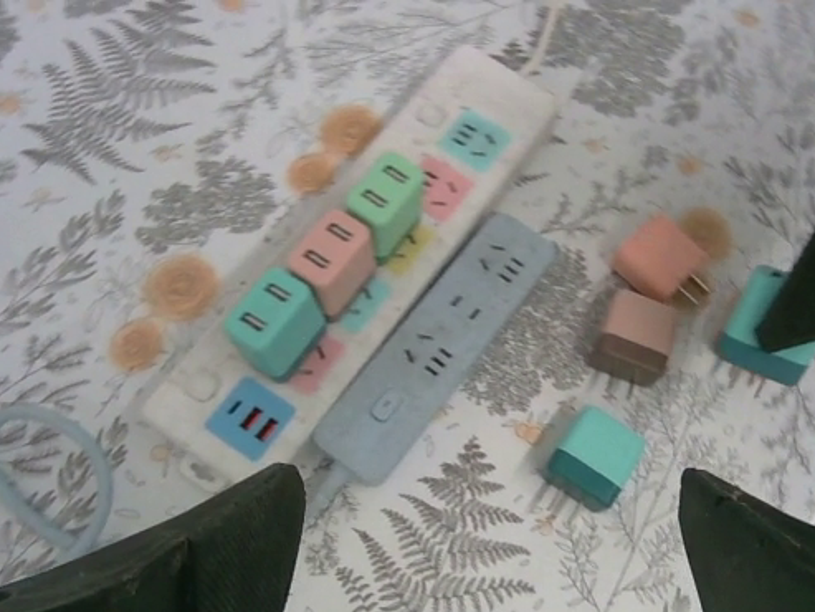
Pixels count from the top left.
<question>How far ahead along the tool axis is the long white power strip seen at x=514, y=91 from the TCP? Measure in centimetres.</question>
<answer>~32.5 cm</answer>
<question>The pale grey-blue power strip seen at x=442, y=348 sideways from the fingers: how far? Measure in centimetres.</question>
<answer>Left 2.6 cm</answer>
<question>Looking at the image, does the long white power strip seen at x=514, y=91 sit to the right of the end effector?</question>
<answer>Yes</answer>
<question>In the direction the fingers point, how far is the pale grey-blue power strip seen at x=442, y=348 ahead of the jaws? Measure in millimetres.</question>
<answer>~167 mm</answer>
